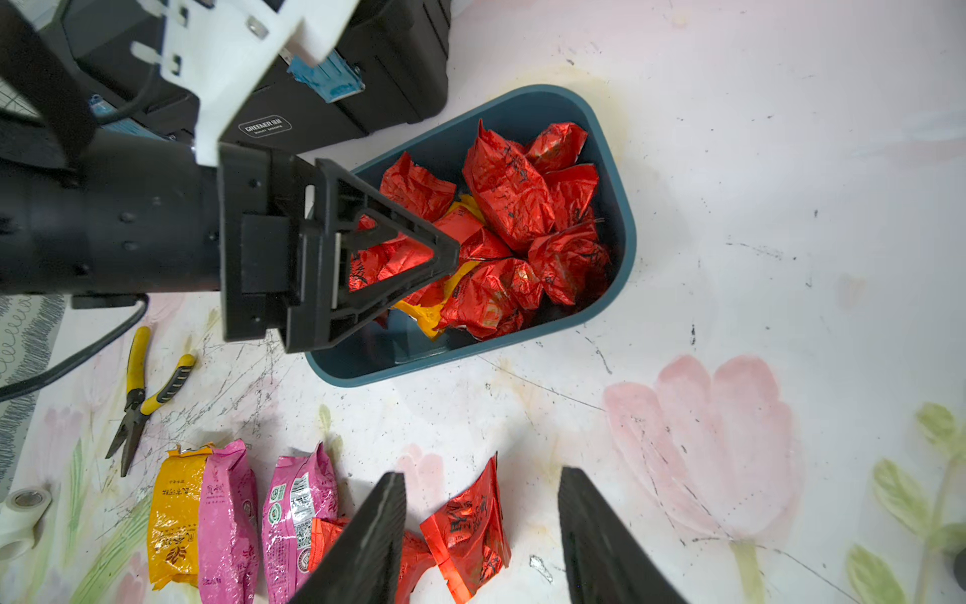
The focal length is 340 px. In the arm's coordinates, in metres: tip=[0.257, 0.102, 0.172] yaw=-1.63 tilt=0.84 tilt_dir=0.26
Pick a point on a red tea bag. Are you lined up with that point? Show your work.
Red tea bag: pixel (464, 535)
Where the gripper would land if it went straight down: (556, 446)
Offset right in the image ≈ -0.062 m
Offset up in the image ≈ -0.053 m
Image right, in the arm's axes = (cos(yaw), sin(yaw)) = (cos(-1.63), sin(-1.63)) = (-0.059, -0.998)
Image up, in the arm's axes = (-sin(yaw), cos(yaw)) = (0.998, -0.059)
Move = offset right * image right + offset up * image up = -0.062 * (-0.059, -0.998) + (-0.053) * (0.998, -0.059) = (-0.049, 0.065) m
New position = tip + move = (0.257, 0.102) + (-0.049, 0.065) = (0.208, 0.167) m
Distance to move = sqrt((-0.049)^2 + 0.065^2) = 0.081 m
Lined up (within 0.02 m)? 0.081 >= 0.02, so no
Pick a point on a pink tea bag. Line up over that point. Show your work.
Pink tea bag: pixel (303, 498)
Where the gripper would land if it went straight down: (556, 446)
Offset right in the image ≈ -0.200 m
Offset up in the image ≈ -0.041 m
Image right, in the arm's axes = (cos(yaw), sin(yaw)) = (cos(-1.63), sin(-1.63)) = (-0.059, -0.998)
Image up, in the arm's axes = (-sin(yaw), cos(yaw)) = (0.998, -0.059)
Move = offset right * image right + offset up * image up = -0.200 * (-0.059, -0.998) + (-0.041) * (0.998, -0.059) = (-0.029, 0.202) m
New position = tip + move = (0.257, 0.102) + (-0.029, 0.202) = (0.228, 0.304) m
Distance to move = sqrt((-0.029)^2 + 0.202^2) = 0.204 m
Lined up to begin with (within 0.02 m)? 0.204 >= 0.02, so no
